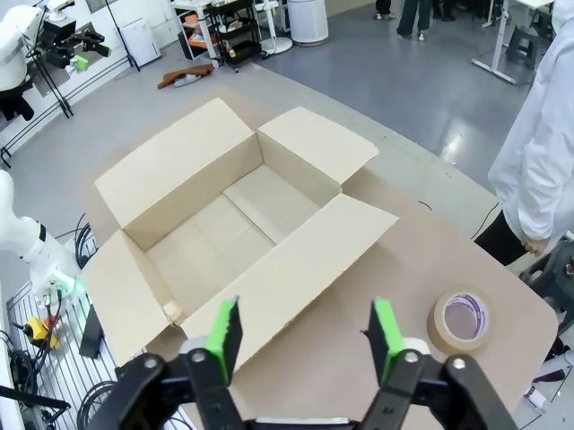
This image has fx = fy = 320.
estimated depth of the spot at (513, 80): 2.3 metres
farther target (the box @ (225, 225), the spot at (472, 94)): The spot at (472, 94)
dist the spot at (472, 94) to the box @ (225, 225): 2.5 metres
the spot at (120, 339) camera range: 0.4 metres
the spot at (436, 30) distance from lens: 3.0 metres
